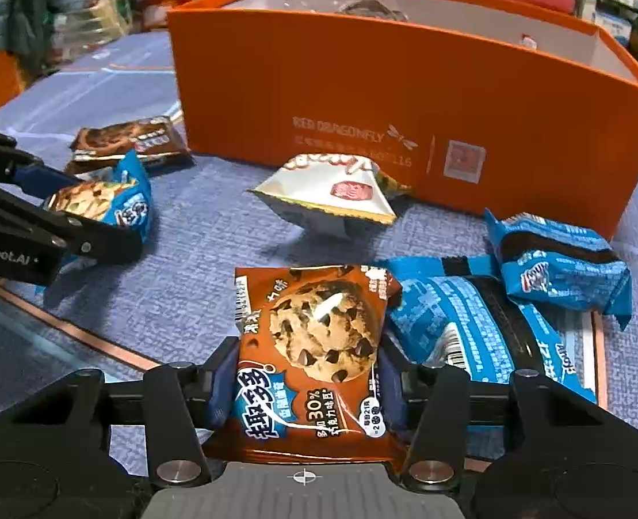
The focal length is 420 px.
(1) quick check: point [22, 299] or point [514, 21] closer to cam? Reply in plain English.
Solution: Point [22, 299] is the nearer one.
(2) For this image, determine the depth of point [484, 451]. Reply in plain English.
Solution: 13.4 centimeters or so.
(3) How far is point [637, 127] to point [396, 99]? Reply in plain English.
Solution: About 12.8 centimeters, straight-line.
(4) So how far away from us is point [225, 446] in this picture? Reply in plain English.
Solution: 11.4 centimeters, roughly.
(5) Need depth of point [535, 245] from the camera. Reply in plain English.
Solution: Depth: 17.2 centimeters.
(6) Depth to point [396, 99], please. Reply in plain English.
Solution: 20.8 centimeters or so.
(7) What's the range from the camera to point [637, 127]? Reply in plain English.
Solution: Maybe 16.2 centimeters.
